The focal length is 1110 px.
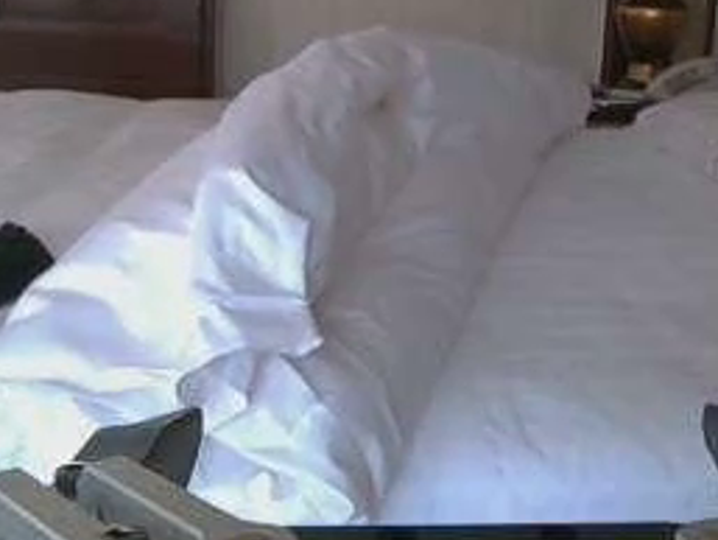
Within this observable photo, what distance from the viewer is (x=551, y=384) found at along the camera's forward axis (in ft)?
3.459

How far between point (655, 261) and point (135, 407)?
3.018 feet

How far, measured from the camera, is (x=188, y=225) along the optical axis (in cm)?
85.7

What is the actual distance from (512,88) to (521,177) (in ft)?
0.487

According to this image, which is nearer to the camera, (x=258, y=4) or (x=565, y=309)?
(x=565, y=309)

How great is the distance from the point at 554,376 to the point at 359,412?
28.4 centimetres

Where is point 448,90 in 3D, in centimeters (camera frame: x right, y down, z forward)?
(12.1, -24.3, 147.1)

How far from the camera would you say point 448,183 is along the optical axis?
133.7cm

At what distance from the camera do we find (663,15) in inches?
120.11

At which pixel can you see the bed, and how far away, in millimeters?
[671, 303], 1316 millimeters

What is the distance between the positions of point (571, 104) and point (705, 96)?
0.376m

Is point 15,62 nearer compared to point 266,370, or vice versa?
point 266,370

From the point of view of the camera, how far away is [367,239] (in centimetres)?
112.6

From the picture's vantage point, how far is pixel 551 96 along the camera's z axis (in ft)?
6.590

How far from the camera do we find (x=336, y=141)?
3.092ft

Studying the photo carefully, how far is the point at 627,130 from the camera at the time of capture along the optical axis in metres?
2.588

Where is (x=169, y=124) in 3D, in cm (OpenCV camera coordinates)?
(-36.0, -27.9, 209.4)

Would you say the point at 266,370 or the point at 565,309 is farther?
the point at 565,309
